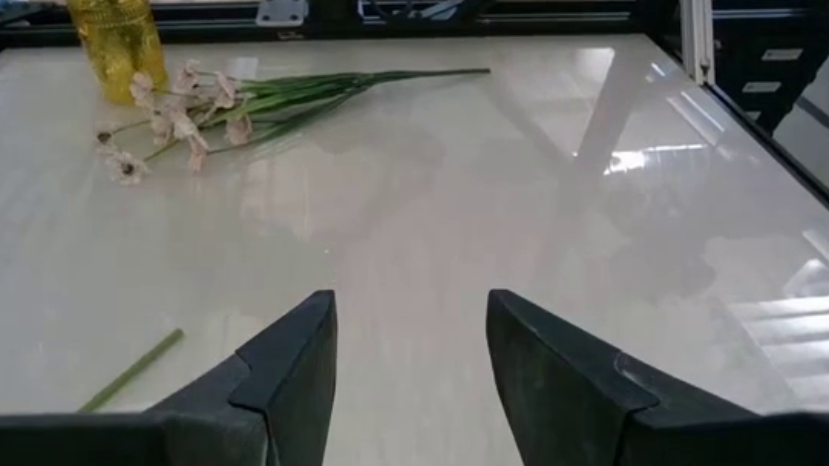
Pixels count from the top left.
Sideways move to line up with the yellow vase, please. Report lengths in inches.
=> 8.9 to the left
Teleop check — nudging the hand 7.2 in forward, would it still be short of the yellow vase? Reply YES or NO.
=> YES.
